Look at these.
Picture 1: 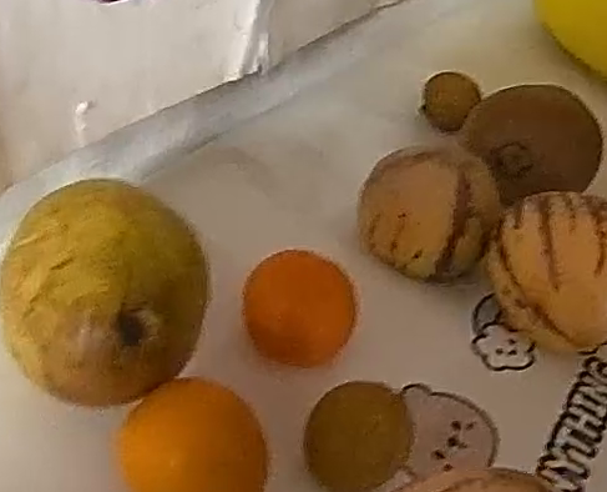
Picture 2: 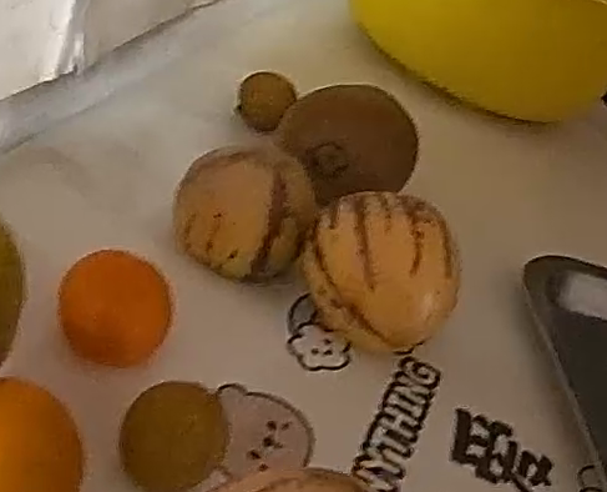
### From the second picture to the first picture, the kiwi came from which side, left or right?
left

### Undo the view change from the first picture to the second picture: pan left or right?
left

